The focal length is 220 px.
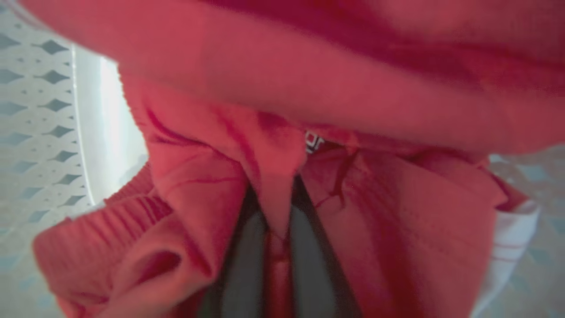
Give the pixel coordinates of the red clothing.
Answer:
[353, 220]

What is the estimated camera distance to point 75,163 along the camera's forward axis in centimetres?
11.3

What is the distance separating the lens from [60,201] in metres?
0.111

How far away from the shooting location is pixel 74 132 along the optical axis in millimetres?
108

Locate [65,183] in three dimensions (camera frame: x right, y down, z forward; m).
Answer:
(-0.120, 0.017, 0.112)

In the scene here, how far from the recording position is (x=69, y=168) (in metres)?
0.112

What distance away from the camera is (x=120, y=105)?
11.3 cm

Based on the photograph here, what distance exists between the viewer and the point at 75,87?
10.0cm

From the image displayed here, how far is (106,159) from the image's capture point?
119 mm

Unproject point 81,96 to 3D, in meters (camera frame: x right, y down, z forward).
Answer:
(-0.102, -0.028, 0.103)

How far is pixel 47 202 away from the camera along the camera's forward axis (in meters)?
0.105
